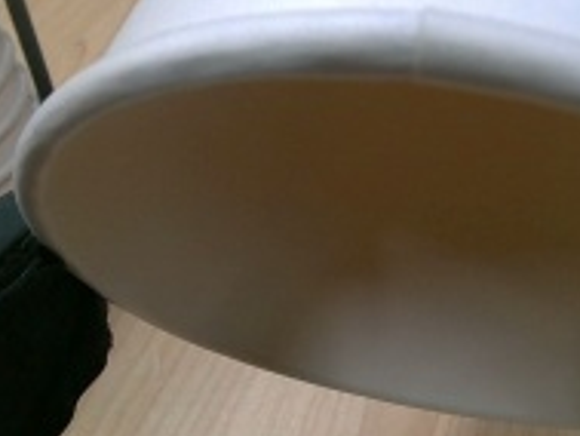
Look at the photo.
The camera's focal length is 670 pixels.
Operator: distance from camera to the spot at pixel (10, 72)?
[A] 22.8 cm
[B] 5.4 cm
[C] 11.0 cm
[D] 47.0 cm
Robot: [A] 22.8 cm
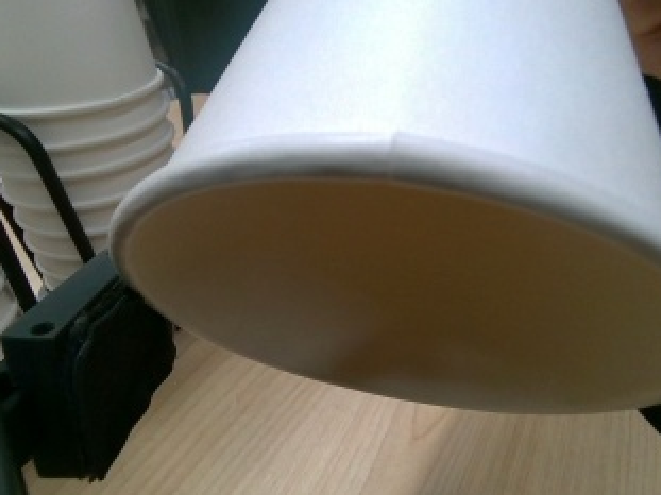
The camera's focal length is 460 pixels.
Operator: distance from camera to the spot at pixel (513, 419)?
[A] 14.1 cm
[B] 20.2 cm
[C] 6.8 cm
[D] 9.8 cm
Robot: [B] 20.2 cm
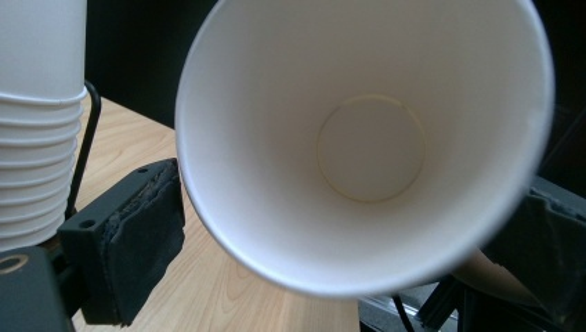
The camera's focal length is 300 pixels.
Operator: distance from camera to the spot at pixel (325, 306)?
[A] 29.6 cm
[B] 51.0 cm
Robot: [A] 29.6 cm
